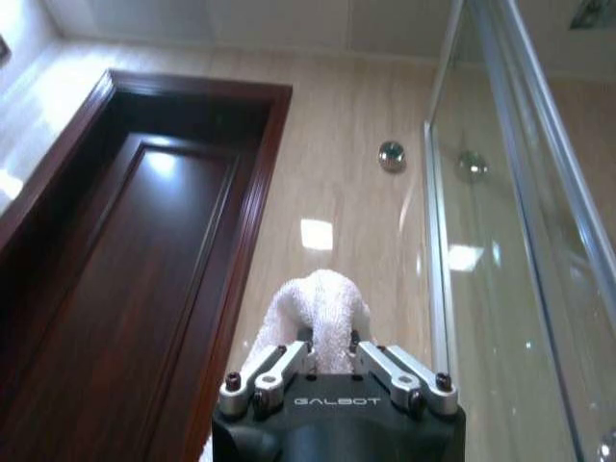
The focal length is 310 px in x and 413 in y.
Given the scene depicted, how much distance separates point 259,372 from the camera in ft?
0.470

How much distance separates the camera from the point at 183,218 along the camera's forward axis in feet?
3.674

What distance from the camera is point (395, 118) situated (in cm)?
118.1

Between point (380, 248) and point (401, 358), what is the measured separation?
0.776 m

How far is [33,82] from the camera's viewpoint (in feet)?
4.482

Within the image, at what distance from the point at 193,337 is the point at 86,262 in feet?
1.514

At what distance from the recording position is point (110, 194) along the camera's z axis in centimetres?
118.1

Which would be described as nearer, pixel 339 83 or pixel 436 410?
pixel 436 410

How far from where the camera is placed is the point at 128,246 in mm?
1070

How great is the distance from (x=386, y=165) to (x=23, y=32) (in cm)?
164.4

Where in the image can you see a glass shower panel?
(521, 241)

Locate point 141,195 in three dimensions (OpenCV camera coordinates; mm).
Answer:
(-643, -115, 1177)

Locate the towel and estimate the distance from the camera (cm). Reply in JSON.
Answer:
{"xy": [321, 313], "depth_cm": 20.4}

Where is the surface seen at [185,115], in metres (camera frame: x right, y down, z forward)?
(-0.526, -0.381, 1.303)

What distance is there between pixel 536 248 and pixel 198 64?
4.499 feet

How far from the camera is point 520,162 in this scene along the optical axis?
52.7 centimetres

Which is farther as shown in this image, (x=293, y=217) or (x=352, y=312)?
(x=293, y=217)

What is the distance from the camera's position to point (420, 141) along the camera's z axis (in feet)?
3.683

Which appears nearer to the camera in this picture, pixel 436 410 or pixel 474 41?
pixel 436 410
